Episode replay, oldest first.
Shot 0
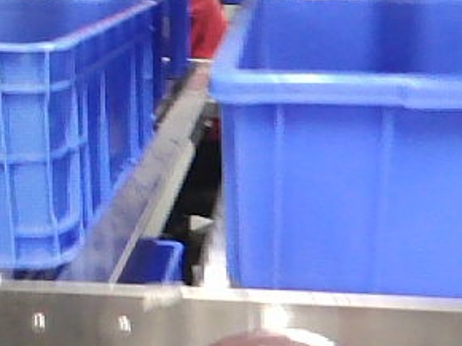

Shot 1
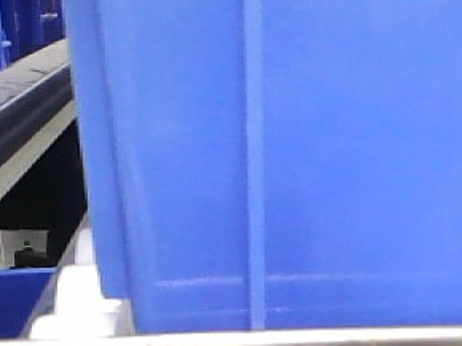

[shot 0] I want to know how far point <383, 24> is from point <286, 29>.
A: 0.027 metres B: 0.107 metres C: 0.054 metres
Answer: B
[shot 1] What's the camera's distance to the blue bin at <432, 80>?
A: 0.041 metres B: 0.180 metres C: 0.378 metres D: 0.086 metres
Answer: B
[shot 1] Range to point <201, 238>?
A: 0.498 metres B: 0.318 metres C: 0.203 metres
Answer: C
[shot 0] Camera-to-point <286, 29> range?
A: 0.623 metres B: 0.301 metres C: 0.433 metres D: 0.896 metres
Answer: D
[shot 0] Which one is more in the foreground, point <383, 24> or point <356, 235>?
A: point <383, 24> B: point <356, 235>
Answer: B
